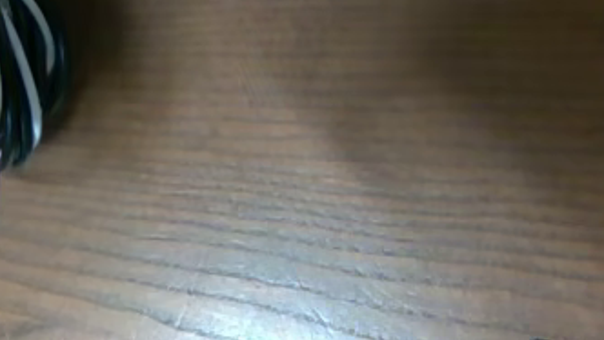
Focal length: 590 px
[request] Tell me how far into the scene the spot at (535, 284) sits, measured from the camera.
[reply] approx. 181 millimetres
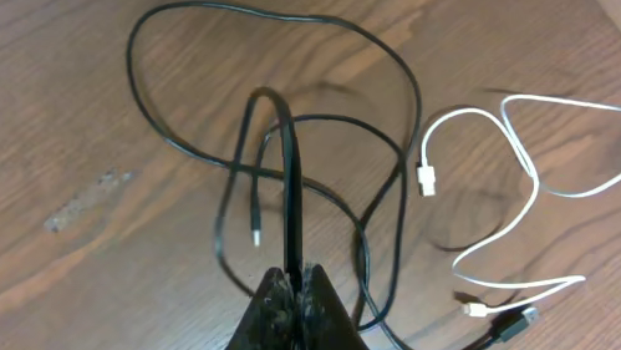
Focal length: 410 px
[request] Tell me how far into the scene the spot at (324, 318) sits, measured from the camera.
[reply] approx. 73 millimetres
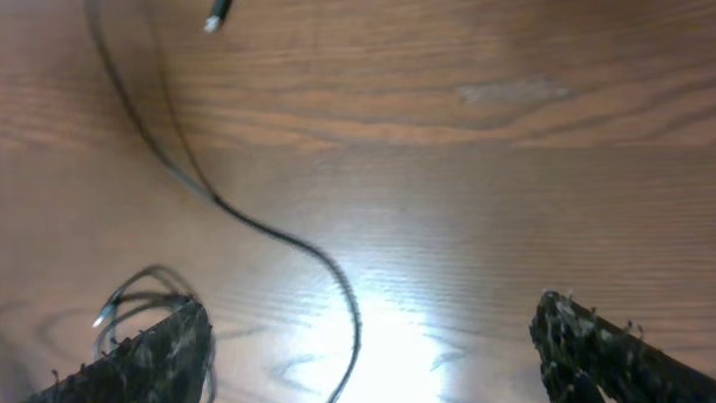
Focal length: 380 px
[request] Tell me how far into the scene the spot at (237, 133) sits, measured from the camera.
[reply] approx. 368 millimetres
